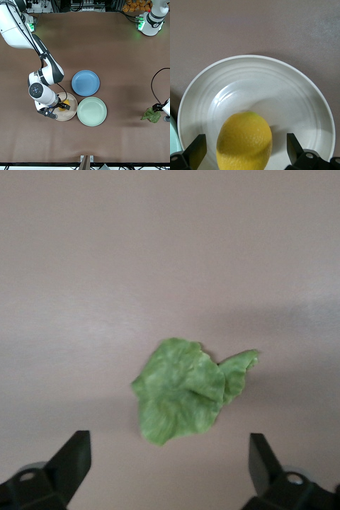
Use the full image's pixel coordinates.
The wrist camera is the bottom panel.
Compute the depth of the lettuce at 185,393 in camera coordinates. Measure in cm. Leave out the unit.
28.5
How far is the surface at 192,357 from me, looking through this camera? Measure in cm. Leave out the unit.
27.9
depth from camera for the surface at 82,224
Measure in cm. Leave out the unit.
29.6
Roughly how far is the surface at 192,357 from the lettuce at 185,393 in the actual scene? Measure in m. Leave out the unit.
0.039
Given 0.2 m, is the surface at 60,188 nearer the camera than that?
No.
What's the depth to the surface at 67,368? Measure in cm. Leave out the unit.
30.4
